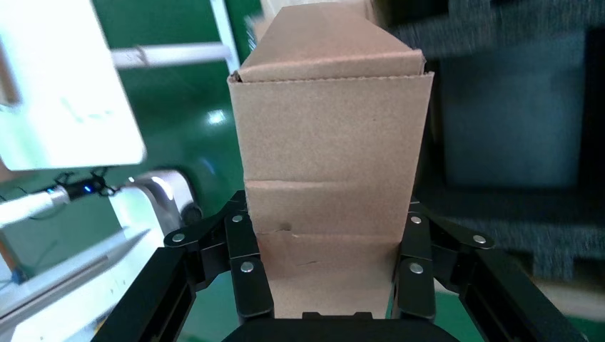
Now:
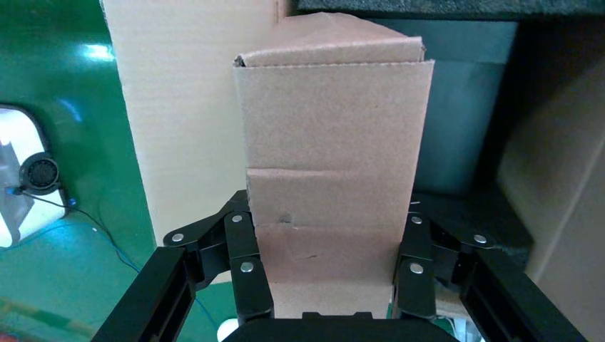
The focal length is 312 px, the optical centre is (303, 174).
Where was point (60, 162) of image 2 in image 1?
[203, 208]
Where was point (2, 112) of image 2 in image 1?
[167, 173]
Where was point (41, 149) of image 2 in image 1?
[191, 199]
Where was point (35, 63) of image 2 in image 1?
[184, 135]
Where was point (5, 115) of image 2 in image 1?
[168, 175]
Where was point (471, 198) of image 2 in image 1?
[580, 194]
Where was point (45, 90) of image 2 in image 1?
[191, 153]
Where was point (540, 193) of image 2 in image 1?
out of view
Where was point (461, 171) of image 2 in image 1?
[563, 169]
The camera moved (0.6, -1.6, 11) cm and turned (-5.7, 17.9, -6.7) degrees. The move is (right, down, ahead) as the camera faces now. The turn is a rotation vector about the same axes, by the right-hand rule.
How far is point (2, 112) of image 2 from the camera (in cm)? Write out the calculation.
Same point in image 1: (167, 173)
Lens distortion: small
With the camera's turn undone = (167, 173) rotated by (5.7, -17.9, 6.7) degrees = (29, 112)
Disparity in x = 29 - 2 = 27 px
Pixels from centre = 29 - 303 = -274 px
Depth = (focal length · move right - pixels from centre · move ahead) / disparity = (312 · 0.6 - (-274) · 11) / 27 = (187.2 - (-3014)) / 27 = 3201.2 / 27 = 118.6 cm
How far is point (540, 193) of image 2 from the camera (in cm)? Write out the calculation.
Same point in image 1: out of view, so can't triangulate
Depth by eye ≈ 33.1 cm
